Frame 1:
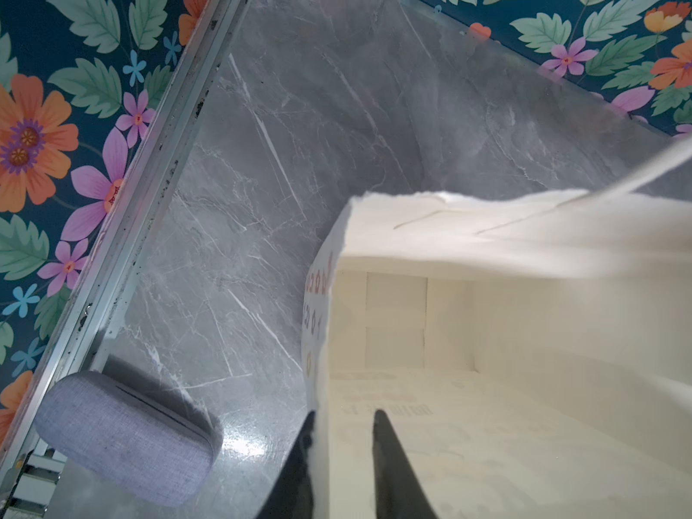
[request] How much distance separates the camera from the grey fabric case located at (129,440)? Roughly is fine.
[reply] 0.26m
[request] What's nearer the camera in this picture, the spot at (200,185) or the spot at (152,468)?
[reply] the spot at (152,468)
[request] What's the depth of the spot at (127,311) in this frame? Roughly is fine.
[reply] 0.30m
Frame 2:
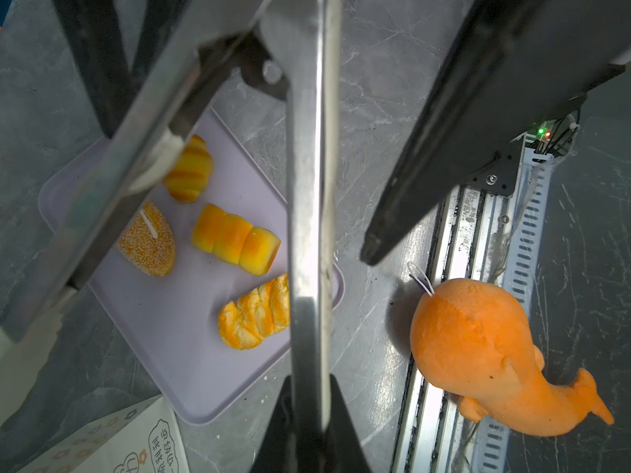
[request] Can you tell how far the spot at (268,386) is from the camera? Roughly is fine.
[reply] 0.35m
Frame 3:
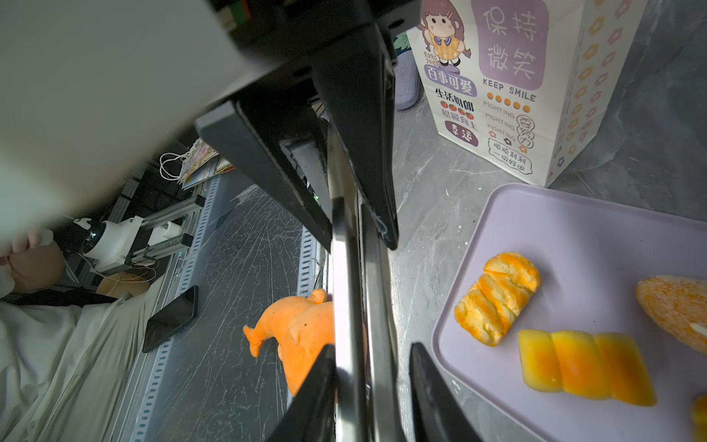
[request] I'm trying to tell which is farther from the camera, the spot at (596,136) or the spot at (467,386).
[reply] the spot at (596,136)
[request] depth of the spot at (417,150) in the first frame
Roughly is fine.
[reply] 0.37m
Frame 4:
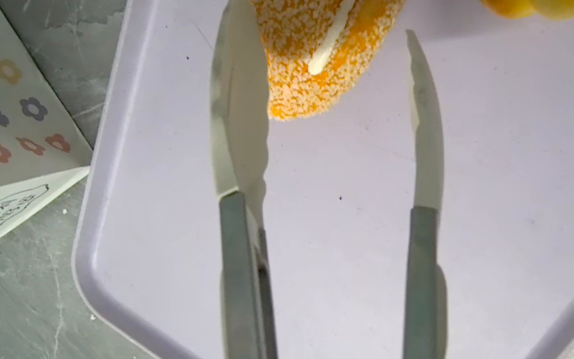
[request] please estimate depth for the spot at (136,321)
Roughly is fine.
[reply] 0.32m
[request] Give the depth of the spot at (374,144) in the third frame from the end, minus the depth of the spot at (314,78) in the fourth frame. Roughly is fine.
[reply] 0.18m
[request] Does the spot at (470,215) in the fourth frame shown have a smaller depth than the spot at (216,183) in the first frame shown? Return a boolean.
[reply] true
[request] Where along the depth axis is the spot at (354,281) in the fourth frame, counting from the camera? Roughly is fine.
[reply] 0.25m
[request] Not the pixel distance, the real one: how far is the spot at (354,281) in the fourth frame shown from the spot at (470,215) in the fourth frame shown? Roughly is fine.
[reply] 0.07m
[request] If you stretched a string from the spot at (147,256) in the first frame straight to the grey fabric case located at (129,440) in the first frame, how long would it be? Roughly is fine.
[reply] 0.16m
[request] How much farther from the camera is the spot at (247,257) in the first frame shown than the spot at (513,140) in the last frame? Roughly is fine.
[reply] 0.12m
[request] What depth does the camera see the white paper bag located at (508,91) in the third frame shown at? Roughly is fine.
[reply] 0.27m
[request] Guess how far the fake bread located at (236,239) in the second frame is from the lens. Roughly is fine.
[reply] 0.29m
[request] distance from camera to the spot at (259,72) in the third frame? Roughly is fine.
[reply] 0.07m
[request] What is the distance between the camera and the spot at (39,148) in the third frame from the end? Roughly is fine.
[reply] 0.38m
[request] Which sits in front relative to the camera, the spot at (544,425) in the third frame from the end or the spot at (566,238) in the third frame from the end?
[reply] the spot at (544,425) in the third frame from the end
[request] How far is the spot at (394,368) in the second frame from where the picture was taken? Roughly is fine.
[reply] 0.35m
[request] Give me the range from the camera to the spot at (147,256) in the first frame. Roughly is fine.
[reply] 0.31m
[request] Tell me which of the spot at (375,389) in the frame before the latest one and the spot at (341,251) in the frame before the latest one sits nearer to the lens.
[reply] the spot at (375,389) in the frame before the latest one
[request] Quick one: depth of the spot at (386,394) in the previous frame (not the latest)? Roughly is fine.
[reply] 0.08m
